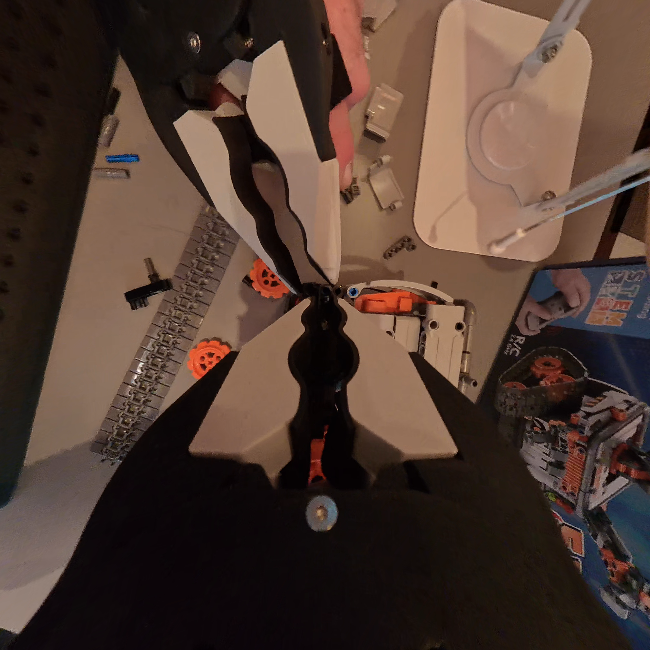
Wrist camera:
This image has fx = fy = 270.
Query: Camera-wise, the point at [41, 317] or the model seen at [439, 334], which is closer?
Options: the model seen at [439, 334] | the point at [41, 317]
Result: the model seen at [439, 334]
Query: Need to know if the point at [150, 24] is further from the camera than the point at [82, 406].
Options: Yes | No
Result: No
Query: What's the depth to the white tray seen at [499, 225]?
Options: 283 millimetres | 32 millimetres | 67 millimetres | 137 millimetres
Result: 283 millimetres
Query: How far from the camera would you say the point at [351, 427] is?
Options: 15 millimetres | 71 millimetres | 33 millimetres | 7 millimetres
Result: 71 millimetres
